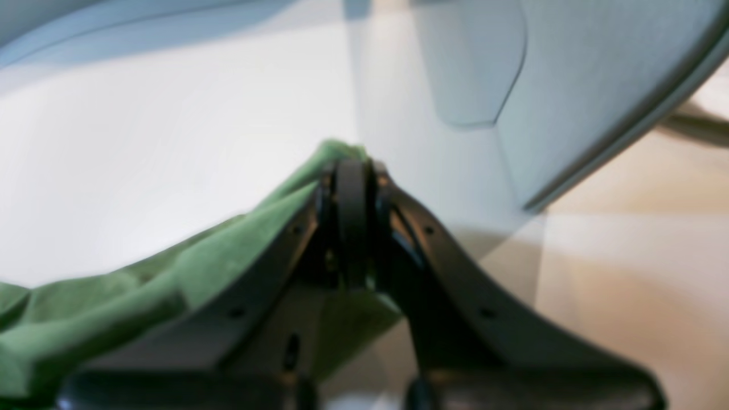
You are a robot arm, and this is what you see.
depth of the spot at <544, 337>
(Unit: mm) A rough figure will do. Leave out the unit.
52
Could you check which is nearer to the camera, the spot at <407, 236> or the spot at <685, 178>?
spot at <407, 236>
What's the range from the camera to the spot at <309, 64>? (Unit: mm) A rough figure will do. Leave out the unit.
382
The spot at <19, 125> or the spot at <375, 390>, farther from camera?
spot at <19, 125>
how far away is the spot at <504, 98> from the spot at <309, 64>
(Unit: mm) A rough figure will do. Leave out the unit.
229
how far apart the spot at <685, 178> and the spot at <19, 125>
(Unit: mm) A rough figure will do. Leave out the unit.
739
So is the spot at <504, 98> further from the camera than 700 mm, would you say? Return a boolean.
false
